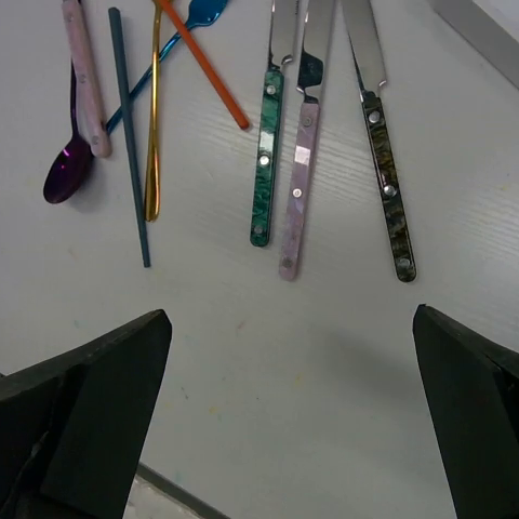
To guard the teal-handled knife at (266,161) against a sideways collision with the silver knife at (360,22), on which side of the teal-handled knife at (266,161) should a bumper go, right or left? Right
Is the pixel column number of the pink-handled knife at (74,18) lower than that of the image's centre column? Yes
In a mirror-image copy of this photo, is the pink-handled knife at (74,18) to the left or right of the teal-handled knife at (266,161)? Right
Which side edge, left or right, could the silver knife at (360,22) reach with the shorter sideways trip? Right
